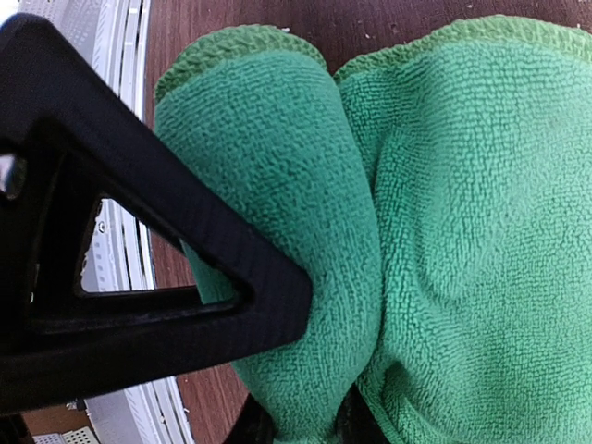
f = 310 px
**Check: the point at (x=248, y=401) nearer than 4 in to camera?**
Yes.

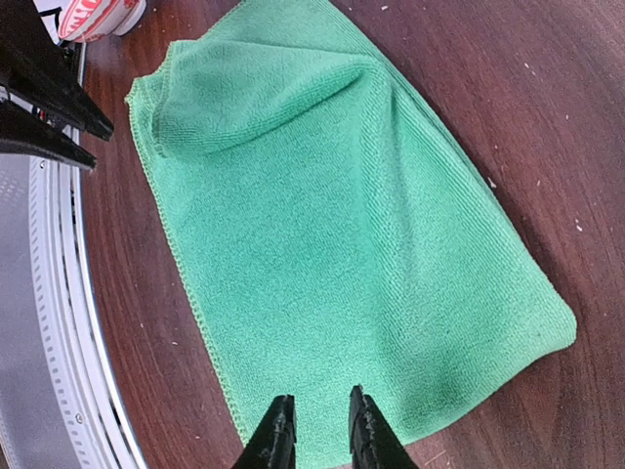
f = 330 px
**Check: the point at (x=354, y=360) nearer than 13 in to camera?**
Yes.

